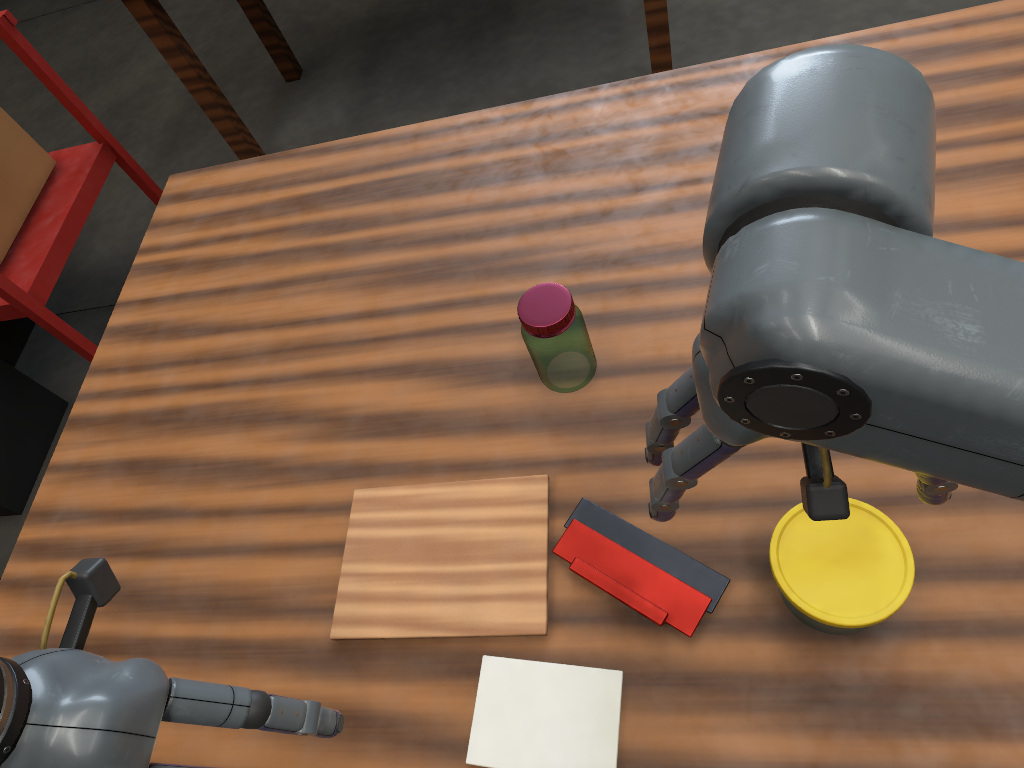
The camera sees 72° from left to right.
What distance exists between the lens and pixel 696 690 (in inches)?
23.57

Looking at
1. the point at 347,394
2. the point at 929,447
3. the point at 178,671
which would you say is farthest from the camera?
the point at 347,394

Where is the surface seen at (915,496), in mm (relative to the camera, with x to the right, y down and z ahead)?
(360, 100, 633)

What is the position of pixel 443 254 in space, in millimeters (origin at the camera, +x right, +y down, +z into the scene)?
(-92, -173, 951)

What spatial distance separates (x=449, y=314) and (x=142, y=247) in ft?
1.925

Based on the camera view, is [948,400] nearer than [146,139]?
Yes

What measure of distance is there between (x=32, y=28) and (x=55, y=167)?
2.634 m

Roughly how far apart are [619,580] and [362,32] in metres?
2.803

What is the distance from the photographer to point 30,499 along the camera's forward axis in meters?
1.997

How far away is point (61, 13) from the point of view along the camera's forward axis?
378.9 cm

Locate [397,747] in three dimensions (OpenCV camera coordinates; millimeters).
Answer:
(-103, 327, 638)

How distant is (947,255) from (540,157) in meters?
0.830

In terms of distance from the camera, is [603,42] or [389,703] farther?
[603,42]

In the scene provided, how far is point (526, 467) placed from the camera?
0.751 m

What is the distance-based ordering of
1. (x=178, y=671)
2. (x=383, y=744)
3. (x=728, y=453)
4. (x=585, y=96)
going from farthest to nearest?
(x=585, y=96), (x=178, y=671), (x=383, y=744), (x=728, y=453)

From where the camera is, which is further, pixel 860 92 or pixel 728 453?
pixel 728 453

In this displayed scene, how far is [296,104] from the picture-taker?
2705 millimetres

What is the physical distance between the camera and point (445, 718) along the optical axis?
25.21 inches

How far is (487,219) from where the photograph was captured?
96.4 cm

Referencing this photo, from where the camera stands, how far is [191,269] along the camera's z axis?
1.078 m

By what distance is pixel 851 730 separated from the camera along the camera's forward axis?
55.5 cm

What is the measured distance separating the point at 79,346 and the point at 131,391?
964 millimetres

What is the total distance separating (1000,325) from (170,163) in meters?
3.016
